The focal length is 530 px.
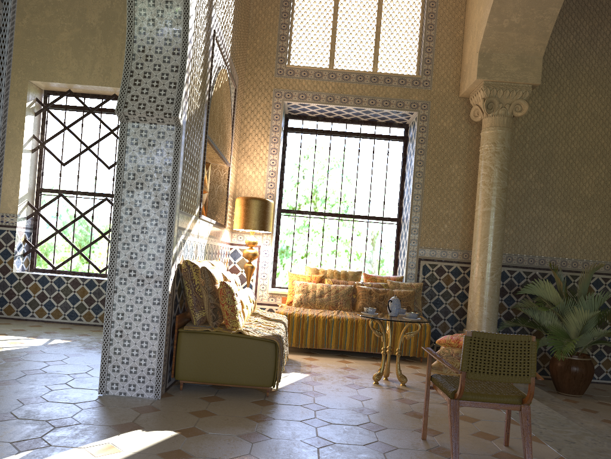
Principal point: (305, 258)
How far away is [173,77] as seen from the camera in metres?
5.95

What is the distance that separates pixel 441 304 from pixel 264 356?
5717mm

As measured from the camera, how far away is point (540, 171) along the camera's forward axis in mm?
11022

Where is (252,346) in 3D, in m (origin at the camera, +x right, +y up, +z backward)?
(-0.64, -1.05, -6.35)

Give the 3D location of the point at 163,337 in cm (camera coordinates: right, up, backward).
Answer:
(-160, -89, -595)

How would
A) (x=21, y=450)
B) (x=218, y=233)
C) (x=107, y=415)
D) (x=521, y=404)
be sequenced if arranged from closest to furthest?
1. (x=21, y=450)
2. (x=521, y=404)
3. (x=107, y=415)
4. (x=218, y=233)

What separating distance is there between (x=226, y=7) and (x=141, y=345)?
5.47 meters

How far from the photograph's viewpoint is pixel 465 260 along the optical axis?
11005 millimetres

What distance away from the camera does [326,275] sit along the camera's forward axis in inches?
422

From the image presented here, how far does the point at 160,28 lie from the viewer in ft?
19.5

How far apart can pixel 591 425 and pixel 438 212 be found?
520 cm

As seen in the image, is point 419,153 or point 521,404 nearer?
point 521,404

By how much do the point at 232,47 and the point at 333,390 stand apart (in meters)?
6.04

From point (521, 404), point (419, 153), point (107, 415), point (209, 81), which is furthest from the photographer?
point (419, 153)

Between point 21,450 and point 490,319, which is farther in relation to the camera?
point 490,319

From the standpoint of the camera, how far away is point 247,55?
1099cm

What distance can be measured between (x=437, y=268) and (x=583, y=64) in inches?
206

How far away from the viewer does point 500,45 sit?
9815 mm

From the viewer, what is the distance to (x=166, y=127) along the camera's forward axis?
19.6ft

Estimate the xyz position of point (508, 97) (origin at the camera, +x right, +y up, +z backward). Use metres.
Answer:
(3.85, 3.06, -10.03)

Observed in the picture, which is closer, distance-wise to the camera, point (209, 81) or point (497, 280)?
point (209, 81)

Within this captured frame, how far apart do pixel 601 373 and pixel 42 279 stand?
38.7 feet

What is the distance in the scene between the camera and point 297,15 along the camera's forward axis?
444 inches
